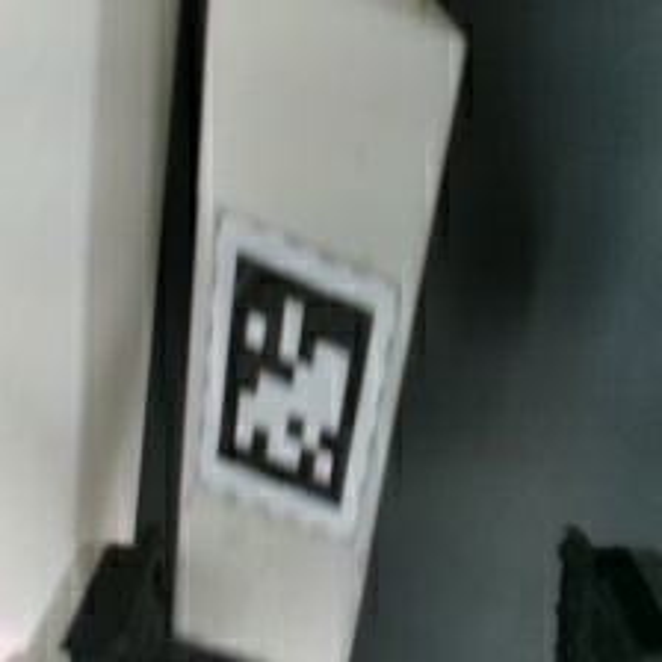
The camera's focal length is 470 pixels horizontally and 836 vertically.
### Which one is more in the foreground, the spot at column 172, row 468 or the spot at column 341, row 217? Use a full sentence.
Between the spot at column 172, row 468 and the spot at column 341, row 217, the one more in the foreground is the spot at column 341, row 217.

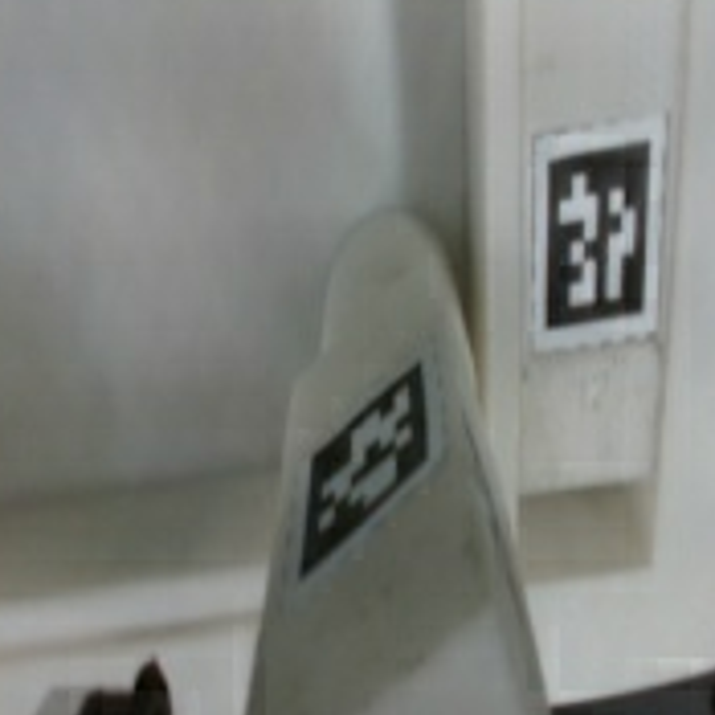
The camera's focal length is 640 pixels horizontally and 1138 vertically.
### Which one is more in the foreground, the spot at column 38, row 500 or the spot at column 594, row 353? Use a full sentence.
Between the spot at column 38, row 500 and the spot at column 594, row 353, the one more in the foreground is the spot at column 594, row 353.

